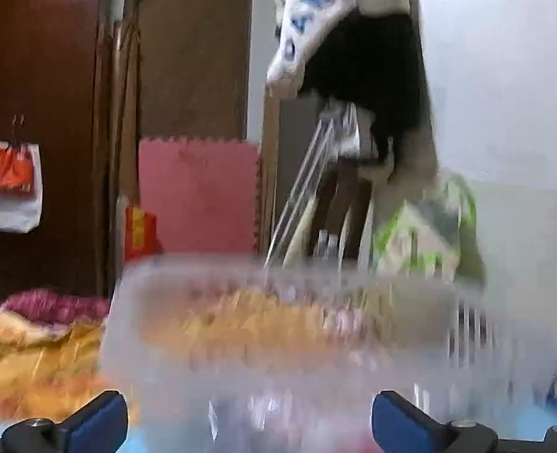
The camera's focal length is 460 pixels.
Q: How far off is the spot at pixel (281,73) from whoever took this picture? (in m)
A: About 1.218m.
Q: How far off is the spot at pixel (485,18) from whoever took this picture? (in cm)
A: About 105.9cm.
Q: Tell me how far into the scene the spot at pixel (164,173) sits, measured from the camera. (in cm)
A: About 270.6cm.
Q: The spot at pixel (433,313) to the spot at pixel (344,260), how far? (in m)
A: About 1.253m.
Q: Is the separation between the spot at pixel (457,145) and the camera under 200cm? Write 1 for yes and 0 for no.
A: 1
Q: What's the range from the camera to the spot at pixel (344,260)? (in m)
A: About 1.648m.
